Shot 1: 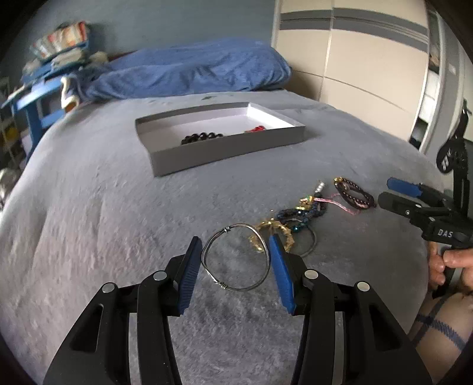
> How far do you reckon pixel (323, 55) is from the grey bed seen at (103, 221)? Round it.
Just about 1.86m.
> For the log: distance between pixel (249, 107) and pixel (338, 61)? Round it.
~1.35m
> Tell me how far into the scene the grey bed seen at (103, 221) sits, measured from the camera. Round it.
The camera is 0.16m from the grey bed seen at (103, 221).
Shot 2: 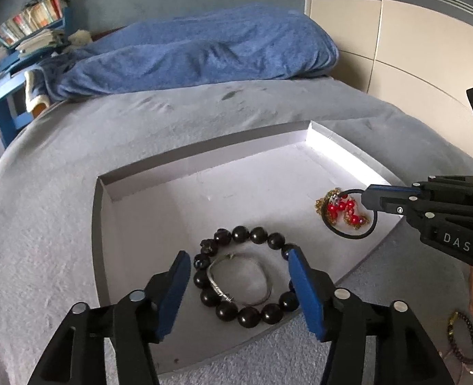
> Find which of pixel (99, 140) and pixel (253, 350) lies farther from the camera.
Pixel (99, 140) is more distant.
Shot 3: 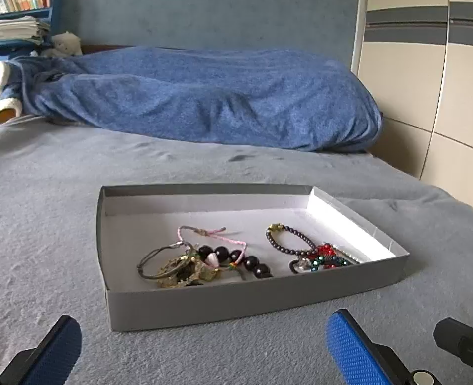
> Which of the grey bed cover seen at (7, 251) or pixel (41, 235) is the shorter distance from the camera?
Should be the grey bed cover seen at (7, 251).
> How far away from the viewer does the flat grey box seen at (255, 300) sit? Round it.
Looks like 0.21m.
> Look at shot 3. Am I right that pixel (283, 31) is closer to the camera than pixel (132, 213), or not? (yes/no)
No.
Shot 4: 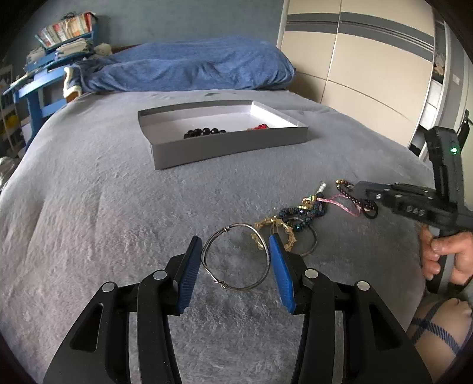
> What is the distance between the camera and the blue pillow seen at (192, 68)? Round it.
Around 0.81m.
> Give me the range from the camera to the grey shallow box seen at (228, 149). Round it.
Depth: 0.25m.
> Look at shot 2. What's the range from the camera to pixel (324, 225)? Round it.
I'd estimate 0.19m.
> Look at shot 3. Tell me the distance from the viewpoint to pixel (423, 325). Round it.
Close to 0.23m.
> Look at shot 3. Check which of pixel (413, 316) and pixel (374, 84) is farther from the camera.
My answer is pixel (374, 84).
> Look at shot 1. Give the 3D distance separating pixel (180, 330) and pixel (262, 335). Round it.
Approximately 0.05m.
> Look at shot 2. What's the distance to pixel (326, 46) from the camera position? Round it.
Somewhere near 0.73m.
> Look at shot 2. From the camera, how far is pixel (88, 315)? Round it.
0.06m, roughly.
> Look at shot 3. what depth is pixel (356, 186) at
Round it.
0.67m or so.
